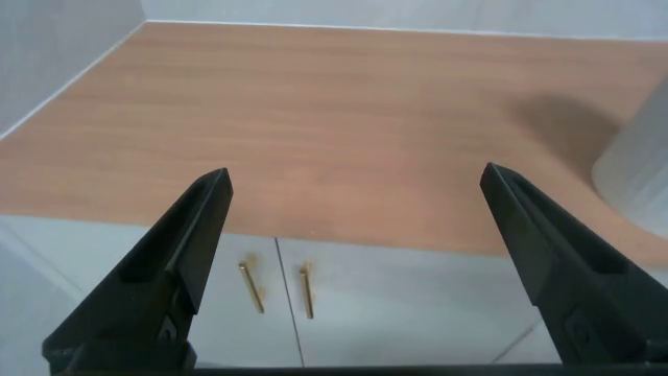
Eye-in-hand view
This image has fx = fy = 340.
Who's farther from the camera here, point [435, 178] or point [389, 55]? point [389, 55]
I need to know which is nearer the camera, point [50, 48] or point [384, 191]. point [384, 191]
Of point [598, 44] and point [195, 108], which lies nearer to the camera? point [195, 108]
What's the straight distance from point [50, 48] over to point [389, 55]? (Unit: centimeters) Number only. 60.9
